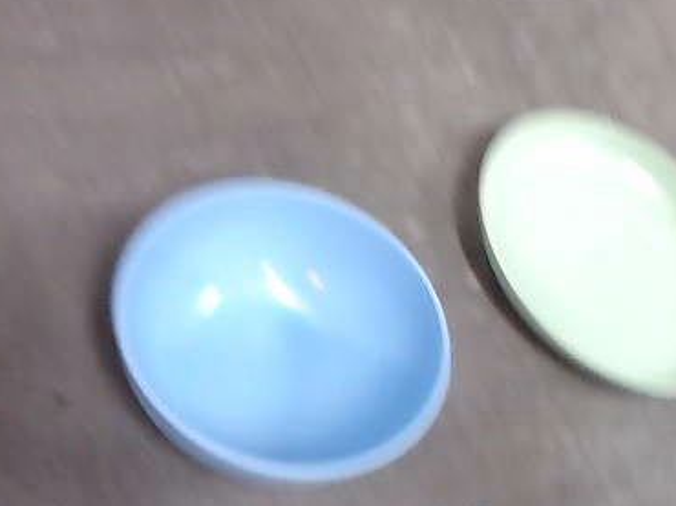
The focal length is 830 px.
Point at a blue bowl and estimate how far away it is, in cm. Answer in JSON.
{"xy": [280, 327], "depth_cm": 37.4}
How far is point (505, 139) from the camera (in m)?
0.486
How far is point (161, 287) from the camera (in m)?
0.336
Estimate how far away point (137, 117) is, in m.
0.406
